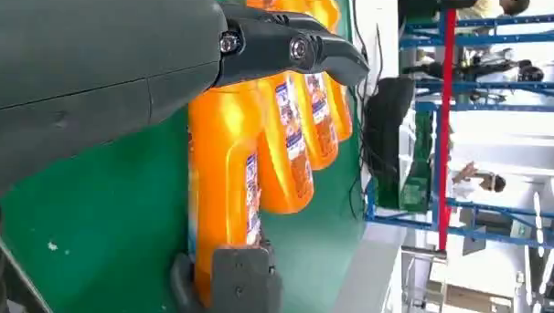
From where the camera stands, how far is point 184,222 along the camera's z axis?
1.374ft

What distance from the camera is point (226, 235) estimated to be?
37.1cm

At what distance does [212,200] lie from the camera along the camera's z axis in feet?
1.206

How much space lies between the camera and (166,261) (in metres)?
0.401

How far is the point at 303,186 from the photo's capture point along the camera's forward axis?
519 millimetres
